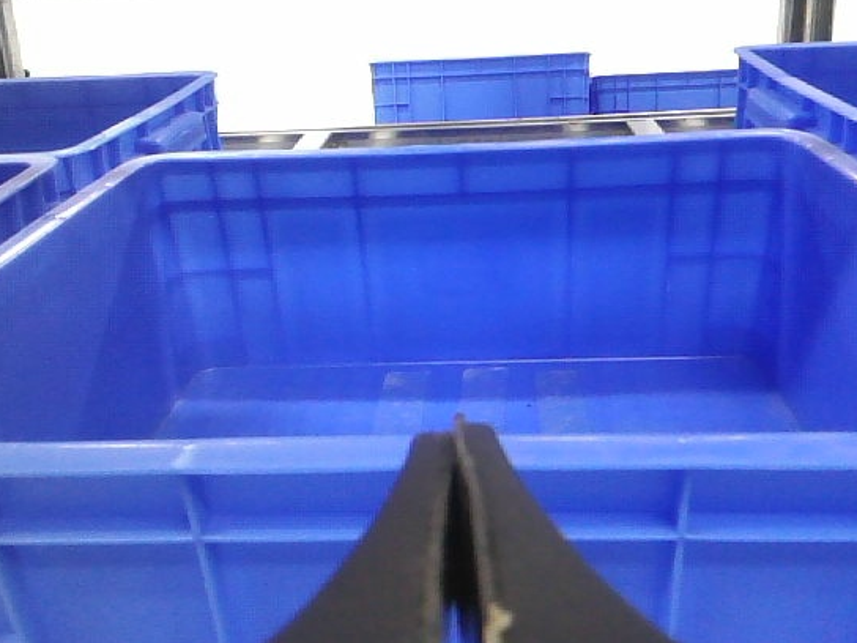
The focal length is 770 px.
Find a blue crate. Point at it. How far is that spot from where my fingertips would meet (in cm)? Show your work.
Where the fingertips would meet: pixel (454, 486), depth ~ 11.7 cm
Blue crate: pixel (498, 87), depth ~ 144.3 cm
Forward = object depth - fingertip depth = 144.3 - 11.7 = 132.6 cm
Right of the fingertips ~ 9.0 cm
Down from the fingertips ~ -38.5 cm
Straight-line distance = sqrt(forward**2 + right**2 + down**2) = sqrt(132.6**2 + 9.0**2 + (-38.5)**2) = 138.4 cm
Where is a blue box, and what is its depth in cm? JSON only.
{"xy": [708, 89], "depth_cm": 168.2}
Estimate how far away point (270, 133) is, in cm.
114.6
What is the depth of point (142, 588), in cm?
23.3
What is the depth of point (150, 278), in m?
0.494
